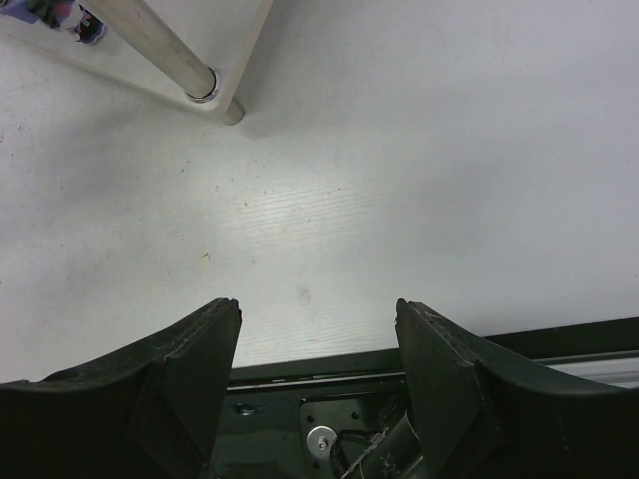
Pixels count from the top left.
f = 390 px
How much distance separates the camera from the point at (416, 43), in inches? 13.4 inches.
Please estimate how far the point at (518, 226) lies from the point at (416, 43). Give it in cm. 18.0 centimetres.
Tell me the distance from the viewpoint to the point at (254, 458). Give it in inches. 13.9 inches.
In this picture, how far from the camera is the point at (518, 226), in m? 0.323 metres.
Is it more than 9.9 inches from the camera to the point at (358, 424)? Yep.
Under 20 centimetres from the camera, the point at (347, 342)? Nope.
